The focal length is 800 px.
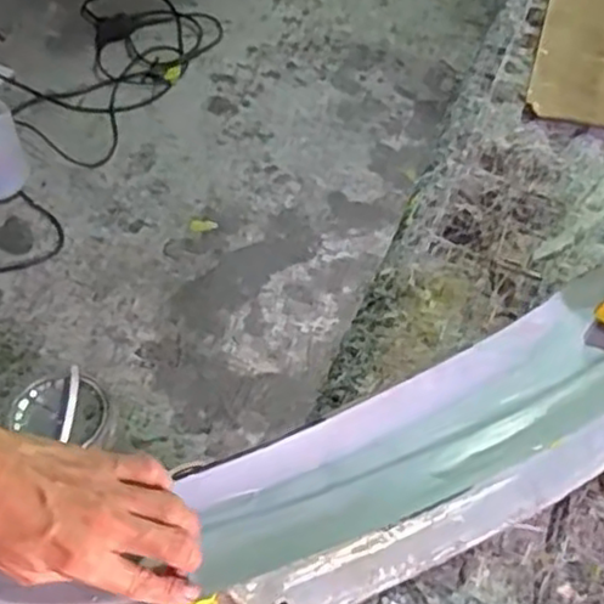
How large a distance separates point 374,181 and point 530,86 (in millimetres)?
994

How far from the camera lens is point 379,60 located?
2.127 m

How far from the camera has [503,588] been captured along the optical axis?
0.490 metres

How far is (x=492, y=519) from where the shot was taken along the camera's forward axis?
499 millimetres

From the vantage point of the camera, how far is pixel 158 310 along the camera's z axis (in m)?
1.628

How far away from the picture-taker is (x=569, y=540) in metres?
0.518

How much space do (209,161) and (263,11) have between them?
60.1cm

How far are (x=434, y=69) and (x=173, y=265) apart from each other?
897 mm

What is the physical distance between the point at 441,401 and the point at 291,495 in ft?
0.409

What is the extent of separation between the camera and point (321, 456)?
536mm

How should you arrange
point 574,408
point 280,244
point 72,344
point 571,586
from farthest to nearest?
point 280,244 > point 72,344 > point 574,408 > point 571,586

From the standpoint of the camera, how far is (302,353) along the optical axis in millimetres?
1572

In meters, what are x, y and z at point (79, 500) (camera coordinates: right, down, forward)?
(-0.118, 0.106, 0.426)

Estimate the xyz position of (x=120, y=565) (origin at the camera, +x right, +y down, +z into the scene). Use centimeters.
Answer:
(-9.8, 14.5, 43.4)

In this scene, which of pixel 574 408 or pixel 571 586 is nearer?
pixel 571 586

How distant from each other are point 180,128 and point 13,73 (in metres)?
0.482

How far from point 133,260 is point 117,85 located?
22.59 inches

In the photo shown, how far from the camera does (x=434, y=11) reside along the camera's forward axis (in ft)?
7.477

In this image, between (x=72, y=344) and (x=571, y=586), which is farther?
(x=72, y=344)

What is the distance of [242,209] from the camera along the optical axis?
5.920ft

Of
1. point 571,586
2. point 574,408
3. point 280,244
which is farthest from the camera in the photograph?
point 280,244

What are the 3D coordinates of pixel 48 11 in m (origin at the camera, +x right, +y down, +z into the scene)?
(-0.701, -0.801, 2.328)

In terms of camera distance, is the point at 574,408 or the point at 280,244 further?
the point at 280,244
